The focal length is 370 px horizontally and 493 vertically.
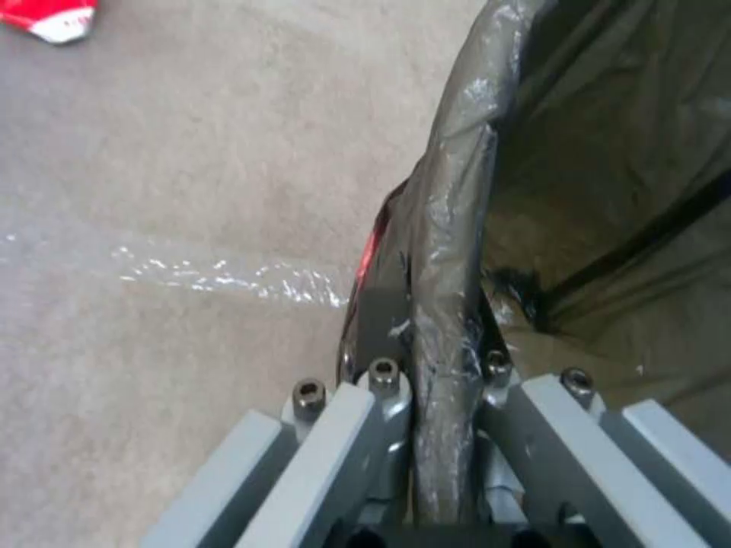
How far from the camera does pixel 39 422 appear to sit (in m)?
0.30

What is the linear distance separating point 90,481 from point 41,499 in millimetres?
31

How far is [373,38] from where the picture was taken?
0.62m

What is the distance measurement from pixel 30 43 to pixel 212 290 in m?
0.30

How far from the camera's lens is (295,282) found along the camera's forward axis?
420mm

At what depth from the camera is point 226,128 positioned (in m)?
0.46

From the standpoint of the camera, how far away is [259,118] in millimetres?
486

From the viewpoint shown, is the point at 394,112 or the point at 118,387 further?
the point at 394,112

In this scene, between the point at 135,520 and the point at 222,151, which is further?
the point at 222,151

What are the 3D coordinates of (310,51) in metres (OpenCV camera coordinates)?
(-0.084, -0.257, 0.562)

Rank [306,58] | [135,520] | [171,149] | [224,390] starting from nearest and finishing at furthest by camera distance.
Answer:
1. [135,520]
2. [224,390]
3. [171,149]
4. [306,58]

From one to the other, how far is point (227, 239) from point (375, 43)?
1.235 ft

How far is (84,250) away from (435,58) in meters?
0.57

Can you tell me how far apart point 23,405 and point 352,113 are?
44.4 centimetres

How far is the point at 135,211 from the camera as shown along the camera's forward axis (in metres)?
0.39

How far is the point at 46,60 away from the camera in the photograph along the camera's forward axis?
0.41 m

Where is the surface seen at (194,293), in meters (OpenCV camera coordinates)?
(-0.174, 0.013, 0.376)

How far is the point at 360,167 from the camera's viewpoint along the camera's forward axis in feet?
1.70

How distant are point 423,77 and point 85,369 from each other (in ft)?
1.86

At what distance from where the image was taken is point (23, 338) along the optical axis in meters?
0.31

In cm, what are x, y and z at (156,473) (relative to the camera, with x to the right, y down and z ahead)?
(-17.7, 12.4, 31.1)

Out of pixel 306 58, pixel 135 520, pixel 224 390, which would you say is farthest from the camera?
pixel 306 58

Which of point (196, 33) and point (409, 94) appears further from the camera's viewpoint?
point (409, 94)
